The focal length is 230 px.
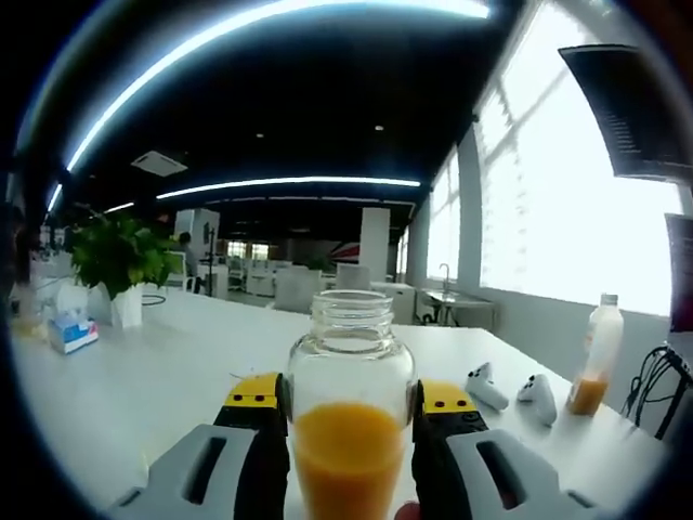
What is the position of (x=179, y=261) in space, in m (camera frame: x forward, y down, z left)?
(0.509, -0.016, 0.503)

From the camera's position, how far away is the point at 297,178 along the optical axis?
382.3 cm

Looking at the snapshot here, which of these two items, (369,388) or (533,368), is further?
(533,368)

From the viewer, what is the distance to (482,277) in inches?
68.38

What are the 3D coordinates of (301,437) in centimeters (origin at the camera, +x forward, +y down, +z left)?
(8.0, 7.6, 2.5)

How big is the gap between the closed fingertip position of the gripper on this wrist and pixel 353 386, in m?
0.048

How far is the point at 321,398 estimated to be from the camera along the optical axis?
8.1cm

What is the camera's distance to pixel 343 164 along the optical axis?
353.5 centimetres

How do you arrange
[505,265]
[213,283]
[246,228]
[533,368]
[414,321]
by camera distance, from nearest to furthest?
[533,368] < [505,265] < [414,321] < [213,283] < [246,228]

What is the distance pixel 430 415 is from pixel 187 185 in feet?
18.519

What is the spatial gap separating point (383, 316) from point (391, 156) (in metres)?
3.588

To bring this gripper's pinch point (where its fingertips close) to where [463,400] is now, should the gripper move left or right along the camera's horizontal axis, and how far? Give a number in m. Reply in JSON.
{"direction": "right", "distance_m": 0.033}

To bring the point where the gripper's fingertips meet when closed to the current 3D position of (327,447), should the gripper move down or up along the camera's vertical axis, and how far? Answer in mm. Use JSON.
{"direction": "down", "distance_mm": 23}

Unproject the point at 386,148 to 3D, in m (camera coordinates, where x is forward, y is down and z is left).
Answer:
(3.011, -1.722, -0.423)

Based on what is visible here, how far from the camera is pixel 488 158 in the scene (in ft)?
5.361

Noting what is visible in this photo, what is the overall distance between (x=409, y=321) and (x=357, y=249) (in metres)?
2.839

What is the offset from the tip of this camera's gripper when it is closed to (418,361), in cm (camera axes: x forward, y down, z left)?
(40.7, 18.3, -14.5)

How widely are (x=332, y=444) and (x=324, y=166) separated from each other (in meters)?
4.007

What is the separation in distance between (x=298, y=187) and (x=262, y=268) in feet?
6.148

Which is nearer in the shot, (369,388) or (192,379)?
(369,388)

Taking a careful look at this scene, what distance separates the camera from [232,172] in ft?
11.924

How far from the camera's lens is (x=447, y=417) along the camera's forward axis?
0.219ft

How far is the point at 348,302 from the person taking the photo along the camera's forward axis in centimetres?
9.6

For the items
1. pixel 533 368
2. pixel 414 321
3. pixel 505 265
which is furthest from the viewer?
pixel 414 321

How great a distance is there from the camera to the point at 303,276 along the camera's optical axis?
7.835 ft

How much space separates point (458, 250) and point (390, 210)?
322.4 cm

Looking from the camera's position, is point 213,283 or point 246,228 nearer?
point 213,283
